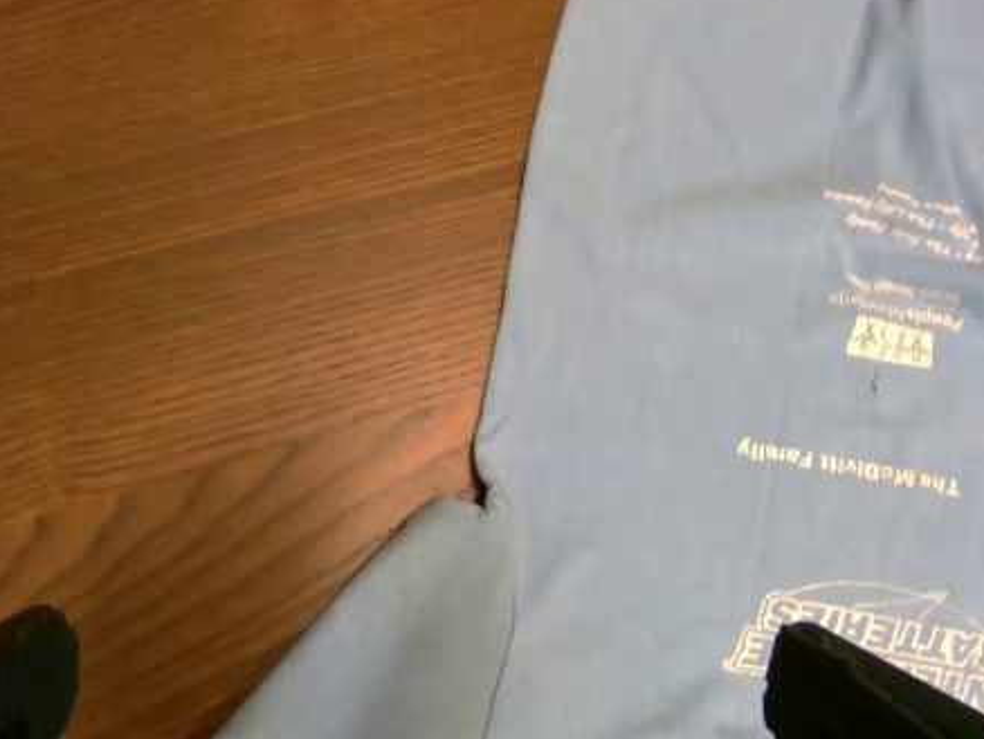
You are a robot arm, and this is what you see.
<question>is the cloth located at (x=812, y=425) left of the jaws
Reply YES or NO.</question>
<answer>NO.</answer>
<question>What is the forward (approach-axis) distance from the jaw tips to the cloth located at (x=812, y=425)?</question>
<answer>Close to 19.8 centimetres.</answer>
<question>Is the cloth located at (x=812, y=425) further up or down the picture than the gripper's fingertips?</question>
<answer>In the picture, the cloth located at (x=812, y=425) appears further up.</answer>
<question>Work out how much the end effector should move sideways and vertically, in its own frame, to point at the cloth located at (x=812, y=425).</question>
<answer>Move 16.3 centimetres right and 7.6 centimetres down.</answer>
